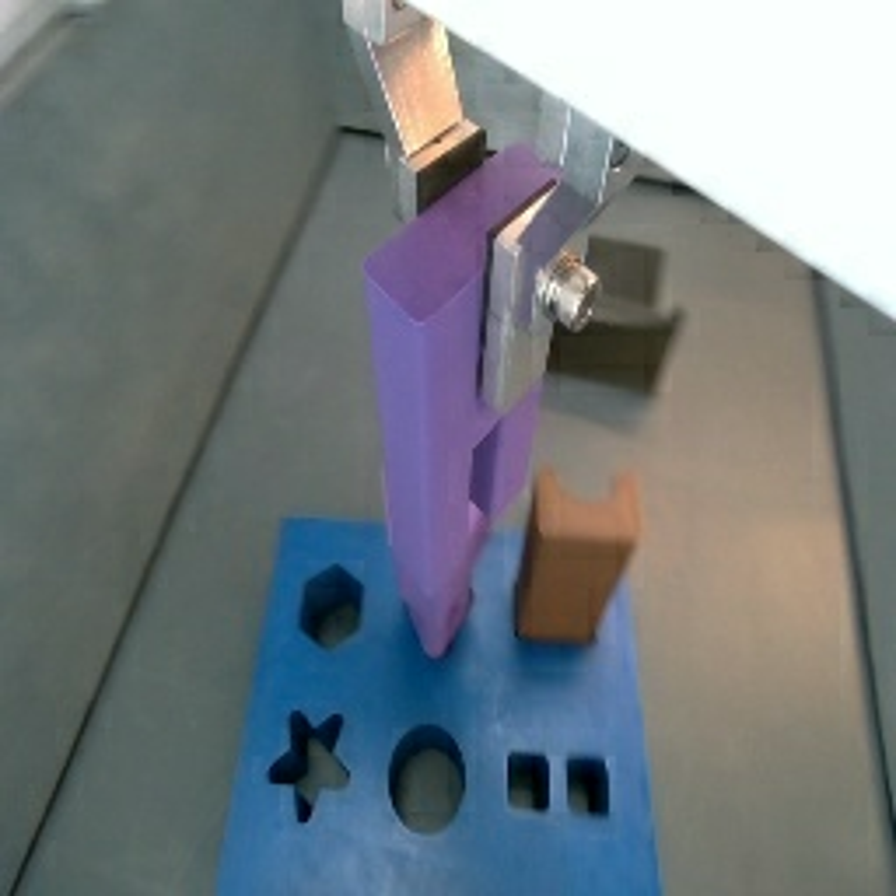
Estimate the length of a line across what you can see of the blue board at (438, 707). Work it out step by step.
True size ≈ 22.6 cm
Edge pixels: (250, 707), (638, 707)
Size in pixels = 638 - 250 = 388 px
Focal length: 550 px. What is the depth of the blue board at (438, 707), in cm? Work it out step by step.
Depth = focal length × true size / size in pixels = 550 × 22.6 / 388 = 32.0 cm
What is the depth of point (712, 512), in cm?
42.7
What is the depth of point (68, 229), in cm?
40.4
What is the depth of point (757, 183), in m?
0.064
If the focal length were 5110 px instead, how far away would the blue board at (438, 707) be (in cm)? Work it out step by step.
Depth = focal length × true size / size in pixels = 5110 × 22.6 / 388 = 297.6 cm
